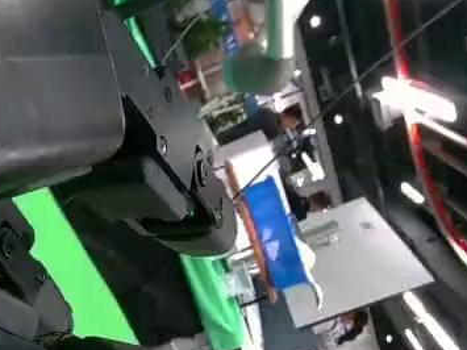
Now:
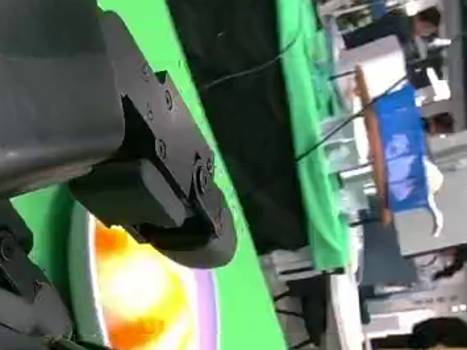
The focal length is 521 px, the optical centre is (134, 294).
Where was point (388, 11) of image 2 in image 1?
[259, 109]
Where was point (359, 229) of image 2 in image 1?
[254, 307]
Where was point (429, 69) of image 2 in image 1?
[303, 154]
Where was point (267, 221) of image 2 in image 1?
[161, 311]
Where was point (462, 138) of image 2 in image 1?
[332, 215]
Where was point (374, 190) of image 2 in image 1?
[258, 270]
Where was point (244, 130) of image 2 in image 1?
[125, 229]
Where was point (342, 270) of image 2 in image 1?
out of view
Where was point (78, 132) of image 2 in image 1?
on the gripper
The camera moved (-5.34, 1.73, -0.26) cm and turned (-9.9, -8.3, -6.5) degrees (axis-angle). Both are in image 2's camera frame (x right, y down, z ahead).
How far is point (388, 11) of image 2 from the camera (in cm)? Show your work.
Match in image 1: (259, 109)
Lens distortion: too large to triangulate
Estimated depth ≈ 488.0 cm
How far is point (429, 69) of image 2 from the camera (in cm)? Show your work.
Match in image 1: (303, 154)
Lens distortion: too large to triangulate
Estimated depth ≈ 514.1 cm
